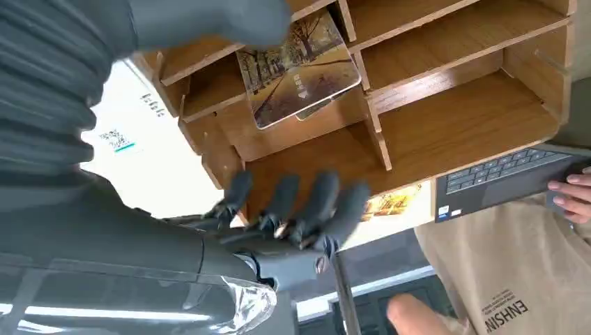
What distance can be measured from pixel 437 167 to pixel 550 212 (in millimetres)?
703

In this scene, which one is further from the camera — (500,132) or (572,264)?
(572,264)

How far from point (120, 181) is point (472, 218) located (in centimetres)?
74.1

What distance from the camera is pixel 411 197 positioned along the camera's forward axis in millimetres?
463

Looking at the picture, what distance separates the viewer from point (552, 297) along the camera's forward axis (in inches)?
23.46

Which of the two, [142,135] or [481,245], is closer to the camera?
[142,135]

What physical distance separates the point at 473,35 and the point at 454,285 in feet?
2.254

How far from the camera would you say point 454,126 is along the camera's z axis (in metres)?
0.203

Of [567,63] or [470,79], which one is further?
[470,79]

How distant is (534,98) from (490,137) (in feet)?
0.129

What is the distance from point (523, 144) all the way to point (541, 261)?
2.057ft

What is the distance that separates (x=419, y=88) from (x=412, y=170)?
66mm

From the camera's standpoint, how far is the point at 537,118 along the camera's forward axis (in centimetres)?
18.1

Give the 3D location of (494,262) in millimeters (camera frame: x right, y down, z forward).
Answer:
(440, 206, 664)

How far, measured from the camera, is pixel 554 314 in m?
0.584

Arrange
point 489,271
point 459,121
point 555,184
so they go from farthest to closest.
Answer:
point 489,271 → point 555,184 → point 459,121

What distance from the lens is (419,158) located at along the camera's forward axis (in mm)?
201

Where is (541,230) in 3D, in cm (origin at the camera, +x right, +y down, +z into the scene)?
(54.4, 13.5, 66.1)

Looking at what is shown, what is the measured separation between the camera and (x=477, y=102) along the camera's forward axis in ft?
0.671

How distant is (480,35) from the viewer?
0.525 ft

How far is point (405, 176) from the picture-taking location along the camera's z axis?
198mm

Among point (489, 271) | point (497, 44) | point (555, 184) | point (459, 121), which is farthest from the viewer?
point (489, 271)

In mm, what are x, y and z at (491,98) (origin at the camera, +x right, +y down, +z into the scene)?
(132, -48, 202)
